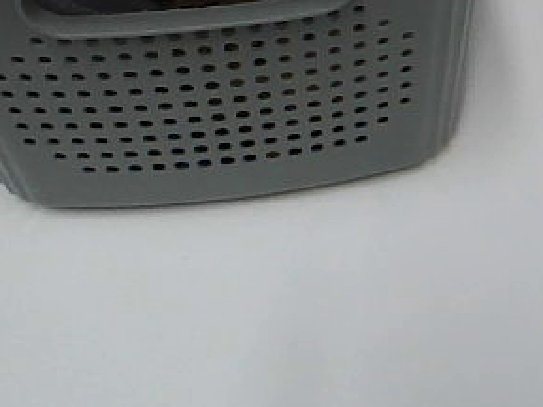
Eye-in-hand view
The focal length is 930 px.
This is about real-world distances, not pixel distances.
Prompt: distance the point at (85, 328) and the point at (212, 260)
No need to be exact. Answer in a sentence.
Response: The distance is about 0.06 m.

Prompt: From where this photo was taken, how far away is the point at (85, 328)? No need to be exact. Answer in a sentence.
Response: The depth is 0.42 m.

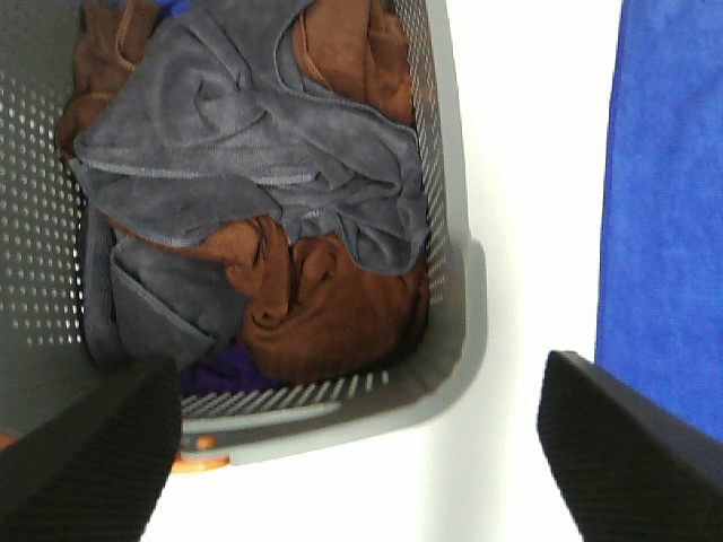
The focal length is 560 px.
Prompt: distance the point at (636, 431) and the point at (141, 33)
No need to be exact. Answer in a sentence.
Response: The distance is about 0.43 m.

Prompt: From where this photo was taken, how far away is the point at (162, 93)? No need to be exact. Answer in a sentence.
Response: The depth is 0.40 m.

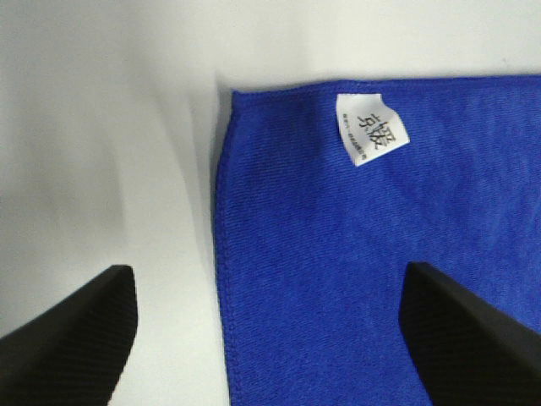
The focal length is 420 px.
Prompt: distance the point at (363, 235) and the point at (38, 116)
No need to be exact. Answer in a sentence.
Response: The distance is about 0.14 m.

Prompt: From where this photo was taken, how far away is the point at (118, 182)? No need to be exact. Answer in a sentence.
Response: The depth is 0.15 m.

